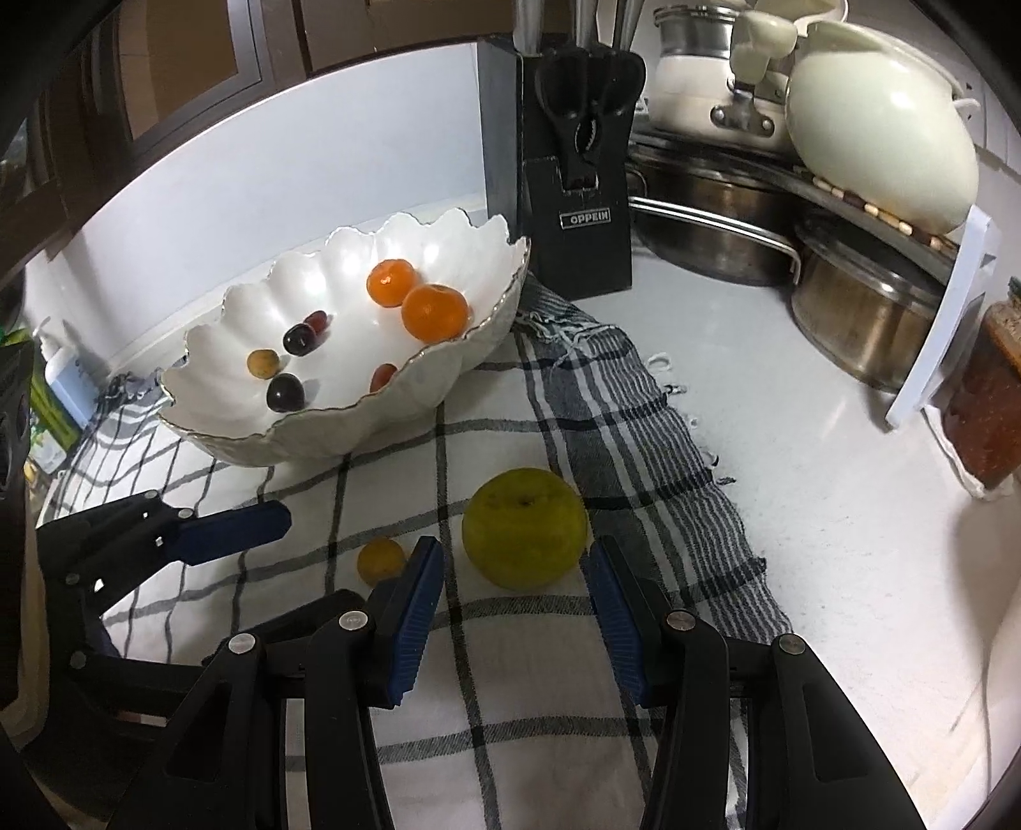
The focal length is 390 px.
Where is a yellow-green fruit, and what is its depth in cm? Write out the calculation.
Position in the image: (526, 523)
Endpoints: (476, 566), (574, 491)
Size in pixels = sqrt((574 - 476)**2 + (566 - 491)**2) = 123 px
True size ~ 4.6 cm
Depth = focal length * true size / size in pixels = 390 * 4.6 / 123 = 14.6 cm
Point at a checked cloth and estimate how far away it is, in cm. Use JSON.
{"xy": [515, 730], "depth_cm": 11.9}
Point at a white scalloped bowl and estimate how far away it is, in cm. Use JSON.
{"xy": [217, 407], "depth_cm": 22.7}
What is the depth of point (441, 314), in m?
0.247
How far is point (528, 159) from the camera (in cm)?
22.2
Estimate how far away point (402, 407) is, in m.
0.178
